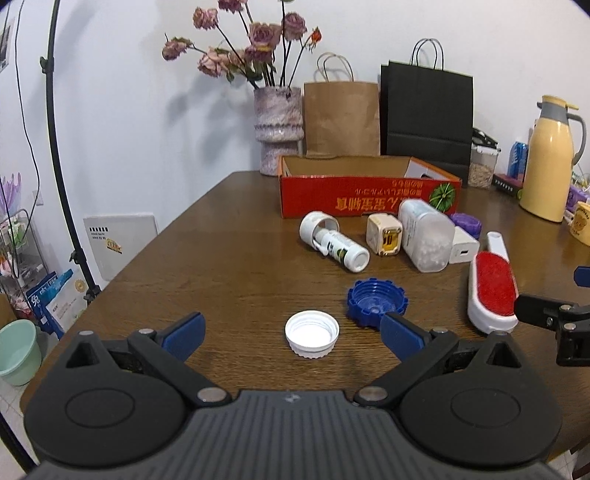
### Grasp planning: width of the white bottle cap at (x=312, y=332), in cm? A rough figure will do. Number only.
4

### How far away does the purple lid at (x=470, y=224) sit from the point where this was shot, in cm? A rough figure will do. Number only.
37

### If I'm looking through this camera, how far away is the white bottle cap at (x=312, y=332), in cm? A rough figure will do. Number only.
20

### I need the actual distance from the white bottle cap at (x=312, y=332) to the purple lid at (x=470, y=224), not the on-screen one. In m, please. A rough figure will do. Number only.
0.32

